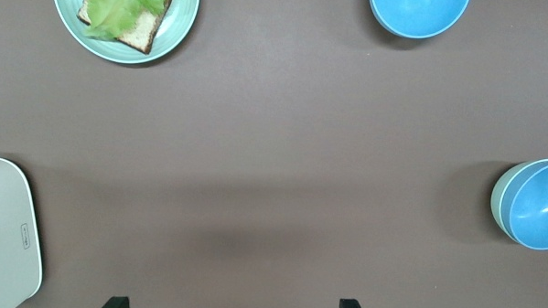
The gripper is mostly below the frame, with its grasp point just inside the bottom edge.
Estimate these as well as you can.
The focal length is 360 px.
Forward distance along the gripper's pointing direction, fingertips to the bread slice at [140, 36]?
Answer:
Approx. 34.7 centimeters
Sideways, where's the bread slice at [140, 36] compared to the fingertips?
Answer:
Left 15.4 centimeters
